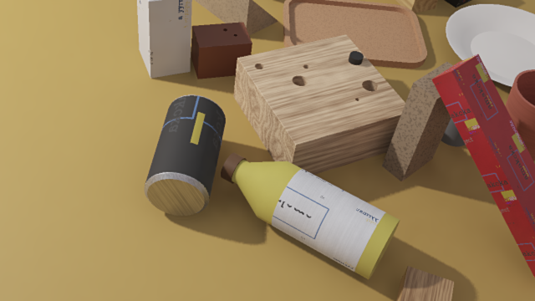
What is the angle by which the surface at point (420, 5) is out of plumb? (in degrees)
0 degrees
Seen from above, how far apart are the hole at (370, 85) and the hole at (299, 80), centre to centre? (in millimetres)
83 millimeters
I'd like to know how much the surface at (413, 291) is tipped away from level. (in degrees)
0 degrees
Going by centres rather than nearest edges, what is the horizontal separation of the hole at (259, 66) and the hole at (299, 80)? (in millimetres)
51 millimeters
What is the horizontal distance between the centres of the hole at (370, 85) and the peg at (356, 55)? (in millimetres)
46 millimeters
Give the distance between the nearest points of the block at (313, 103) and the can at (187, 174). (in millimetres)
42 millimeters
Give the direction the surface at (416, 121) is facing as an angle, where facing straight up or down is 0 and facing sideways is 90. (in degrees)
90 degrees
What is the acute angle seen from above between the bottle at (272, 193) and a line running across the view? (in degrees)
31 degrees
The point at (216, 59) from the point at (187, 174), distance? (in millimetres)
224 millimeters
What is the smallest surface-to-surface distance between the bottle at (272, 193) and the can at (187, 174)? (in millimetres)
6 millimeters
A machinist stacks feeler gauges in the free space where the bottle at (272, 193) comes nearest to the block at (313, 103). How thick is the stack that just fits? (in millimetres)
11 millimeters
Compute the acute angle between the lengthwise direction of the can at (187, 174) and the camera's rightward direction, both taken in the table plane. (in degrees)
84 degrees
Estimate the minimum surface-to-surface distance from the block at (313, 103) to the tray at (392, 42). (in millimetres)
19 millimeters
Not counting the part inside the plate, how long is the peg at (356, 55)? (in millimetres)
8 millimeters
